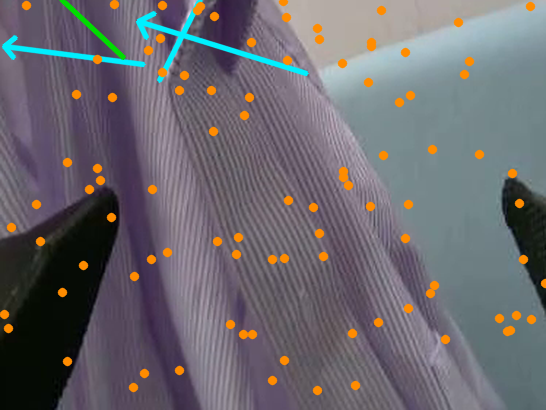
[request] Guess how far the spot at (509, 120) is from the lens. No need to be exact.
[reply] 536 mm
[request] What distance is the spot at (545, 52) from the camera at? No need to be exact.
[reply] 508 mm
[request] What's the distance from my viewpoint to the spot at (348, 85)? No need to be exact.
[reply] 638 mm
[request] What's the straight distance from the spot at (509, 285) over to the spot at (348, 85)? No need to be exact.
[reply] 275 mm
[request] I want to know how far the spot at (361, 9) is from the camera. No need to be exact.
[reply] 674 mm
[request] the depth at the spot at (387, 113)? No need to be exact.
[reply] 612 mm
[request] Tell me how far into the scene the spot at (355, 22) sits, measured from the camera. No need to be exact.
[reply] 683 mm
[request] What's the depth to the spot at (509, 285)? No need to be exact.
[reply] 568 mm
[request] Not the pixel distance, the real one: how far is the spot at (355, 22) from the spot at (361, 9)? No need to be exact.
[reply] 16 mm
